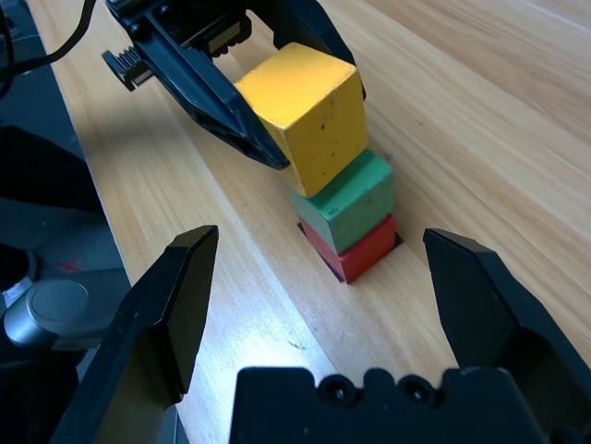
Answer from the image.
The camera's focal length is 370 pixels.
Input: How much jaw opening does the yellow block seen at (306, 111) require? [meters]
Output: About 0.042m across.
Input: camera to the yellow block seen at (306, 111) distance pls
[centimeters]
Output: Close to 13.4cm.
